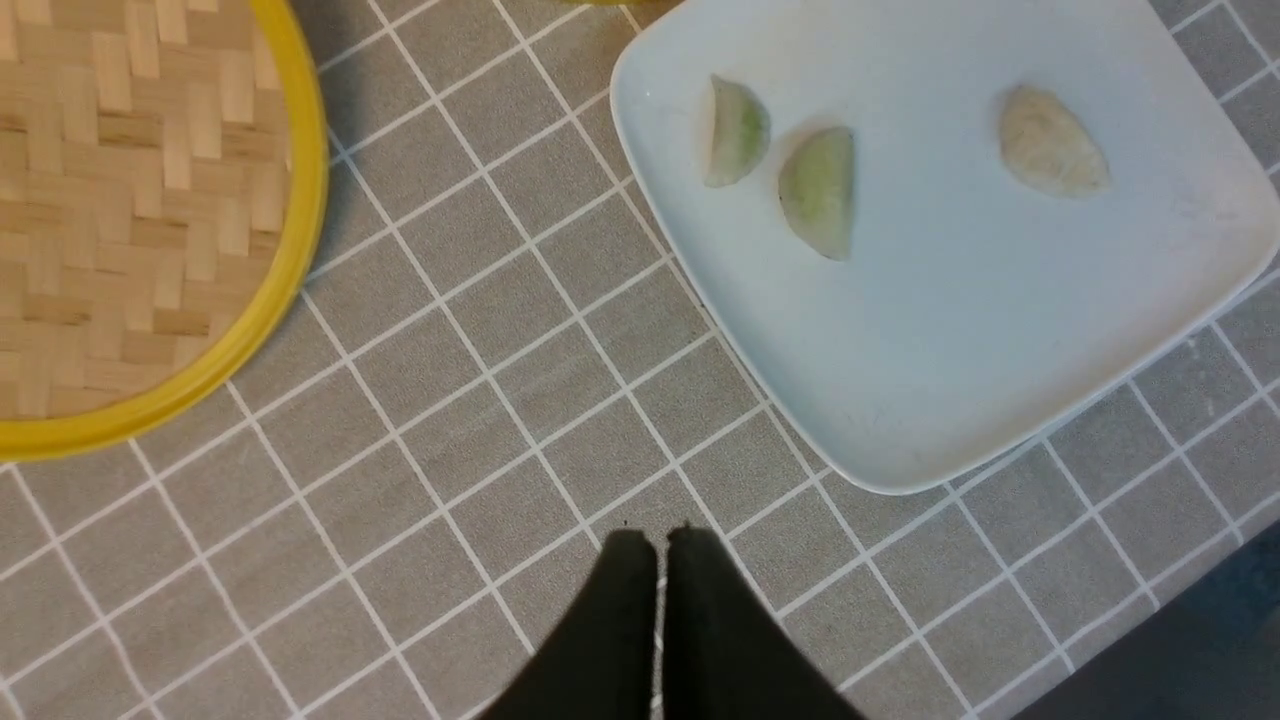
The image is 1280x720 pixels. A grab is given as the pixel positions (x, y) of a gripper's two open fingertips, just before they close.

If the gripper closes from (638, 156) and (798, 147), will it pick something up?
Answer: No

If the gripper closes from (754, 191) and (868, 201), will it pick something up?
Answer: Yes

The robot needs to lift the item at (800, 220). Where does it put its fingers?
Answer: [[752, 192], [871, 193]]

